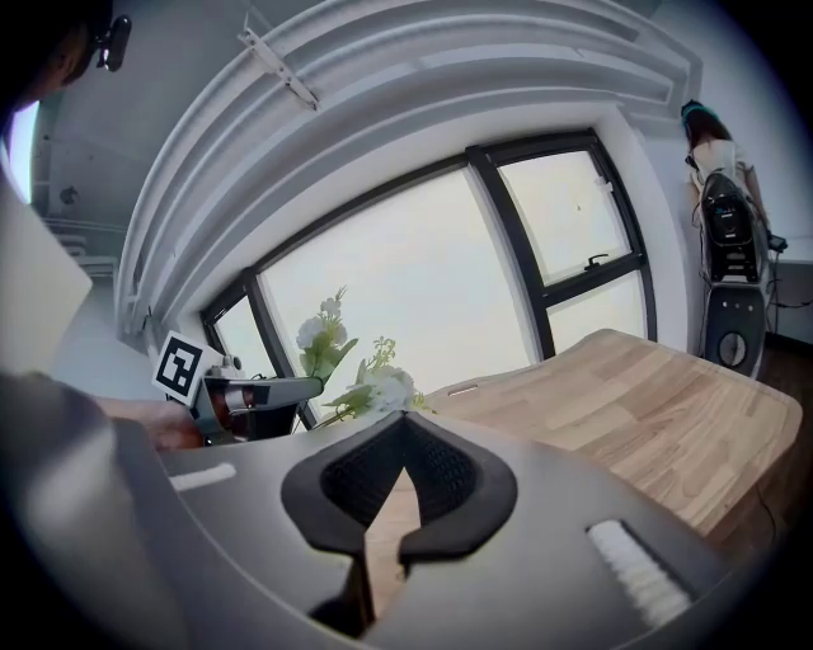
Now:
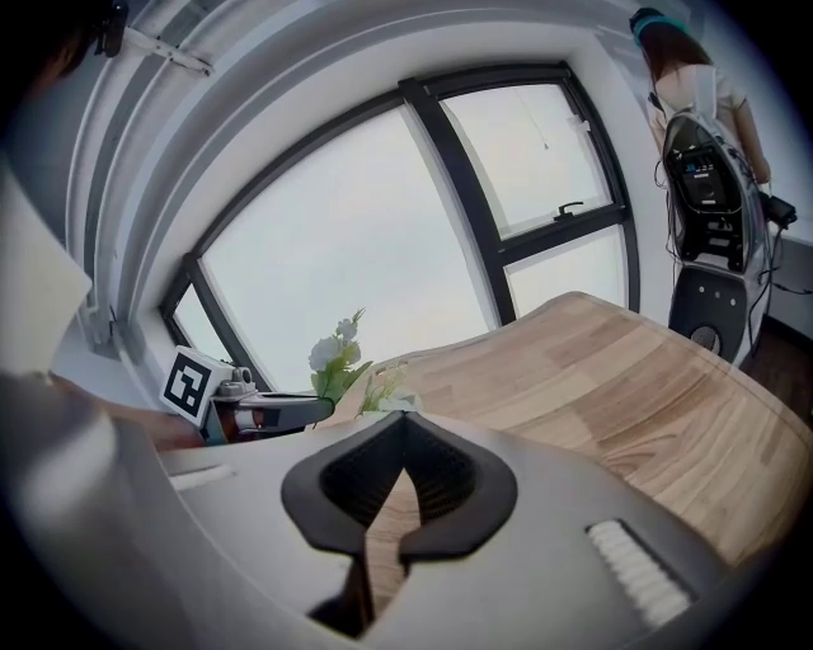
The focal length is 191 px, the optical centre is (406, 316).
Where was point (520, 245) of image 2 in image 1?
[558, 291]
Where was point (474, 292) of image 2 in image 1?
[519, 330]
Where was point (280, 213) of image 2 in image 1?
[351, 248]
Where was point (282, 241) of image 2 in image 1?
[351, 273]
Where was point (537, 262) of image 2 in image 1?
[572, 304]
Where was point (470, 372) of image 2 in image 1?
[538, 389]
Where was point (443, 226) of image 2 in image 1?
[497, 273]
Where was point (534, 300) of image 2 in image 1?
[569, 337]
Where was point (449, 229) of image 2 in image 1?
[501, 275]
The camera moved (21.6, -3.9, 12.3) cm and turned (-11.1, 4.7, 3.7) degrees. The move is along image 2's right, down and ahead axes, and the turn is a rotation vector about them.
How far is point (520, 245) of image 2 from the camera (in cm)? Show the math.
Match in image 1: (558, 291)
Lens distortion: too large to triangulate
Estimated depth ≈ 73.3 cm
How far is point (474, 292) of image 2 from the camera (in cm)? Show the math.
Match in image 1: (519, 330)
Lens distortion: too large to triangulate
Estimated depth ≈ 88.9 cm
